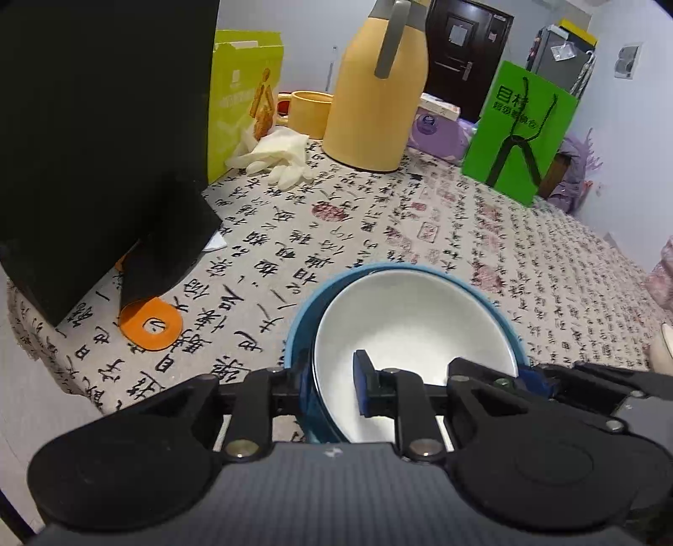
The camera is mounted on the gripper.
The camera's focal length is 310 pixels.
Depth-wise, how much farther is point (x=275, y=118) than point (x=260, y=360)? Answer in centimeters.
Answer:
About 26.4 cm
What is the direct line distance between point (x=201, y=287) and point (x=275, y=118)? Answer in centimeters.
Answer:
About 36.5 cm
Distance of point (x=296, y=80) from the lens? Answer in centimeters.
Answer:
About 250.4 cm
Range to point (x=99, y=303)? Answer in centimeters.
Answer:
About 21.6 cm
